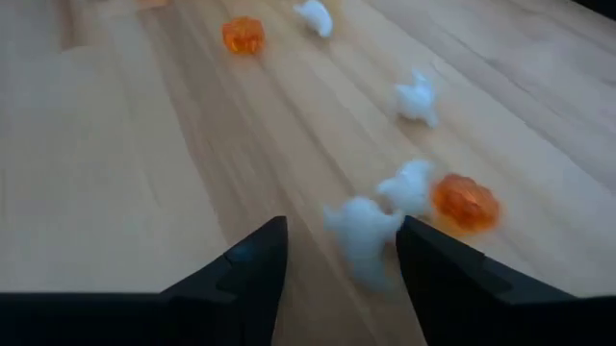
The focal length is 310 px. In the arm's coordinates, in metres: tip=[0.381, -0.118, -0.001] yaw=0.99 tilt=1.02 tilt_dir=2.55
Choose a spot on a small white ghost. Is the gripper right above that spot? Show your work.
Small white ghost: pixel (361, 231)
Going straight down, the gripper lands at: (340, 234)
Offset right in the image ≈ 0.007 m
Offset up in the image ≈ 0.000 m
Image right, in the arm's axes = (cos(yaw), sin(yaw)) = (cos(0.99), sin(0.99)) = (0.549, 0.836)
Image up, in the arm's axes = (-sin(yaw), cos(yaw)) = (-0.836, 0.549)
Move = offset right × image right + offset up × image up = 0.007 × (0.549, 0.836) + 0.000 × (-0.836, 0.549) = (0.004, 0.006) m
Target = tip + move = (0.381, -0.118) + (0.004, 0.006) = (0.385, -0.112) m
Length of the move = √(0.004² + 0.006²) = 0.007 m
Lined up (within 0.02 m)? 0.007 < 0.02, so yes
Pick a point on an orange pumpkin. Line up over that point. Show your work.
Orange pumpkin: pixel (465, 201)
Going straight down, the gripper lands at: (340, 234)
Offset right in the image ≈ 0.043 m
Offset up in the image ≈ 0.007 m
Image right, in the arm's axes = (cos(yaw), sin(yaw)) = (cos(0.99), sin(0.99)) = (0.549, 0.836)
Image up, in the arm's axes = (-sin(yaw), cos(yaw)) = (-0.836, 0.549)
Move = offset right × image right + offset up × image up = 0.043 × (0.549, 0.836) + 0.007 × (-0.836, 0.549) = (0.018, 0.040) m
Target = tip + move = (0.381, -0.118) + (0.018, 0.040) = (0.399, -0.078) m
Length of the move = √(0.018² + 0.040²) = 0.044 m
Lined up before moving (within 0.02 m)? 0.044 ≥ 0.02, so no
